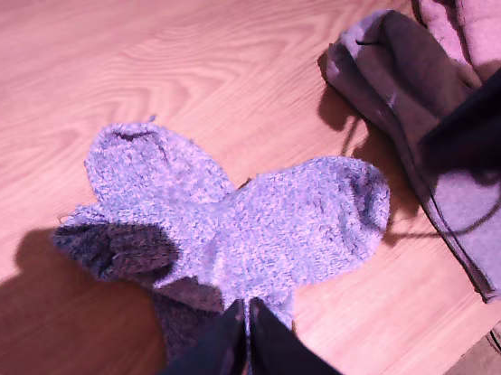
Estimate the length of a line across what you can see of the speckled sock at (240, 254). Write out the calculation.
Actual size: about 18.4 cm
Opposite edges: (64, 223), (342, 272)
Size in the image = sqrt((342 - 64)^2 + (272 - 223)^2) = 282 px
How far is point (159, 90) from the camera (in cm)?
31.3
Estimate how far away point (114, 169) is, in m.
0.28
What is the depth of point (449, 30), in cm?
37.4
